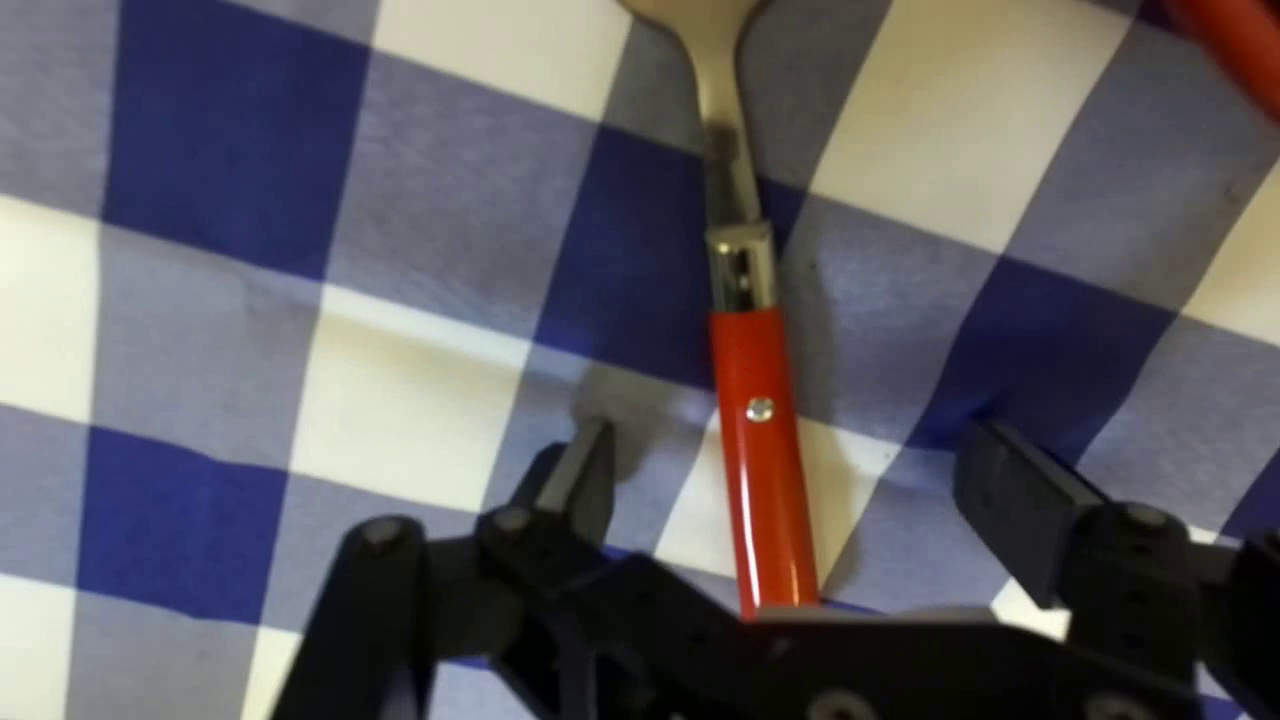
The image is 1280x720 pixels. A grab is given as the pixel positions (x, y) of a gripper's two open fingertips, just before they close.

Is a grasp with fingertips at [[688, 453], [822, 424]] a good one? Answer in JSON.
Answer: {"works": true}

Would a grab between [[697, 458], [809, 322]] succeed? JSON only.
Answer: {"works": false, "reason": "slips"}

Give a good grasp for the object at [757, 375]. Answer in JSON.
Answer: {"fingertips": [[662, 405], [841, 380]]}

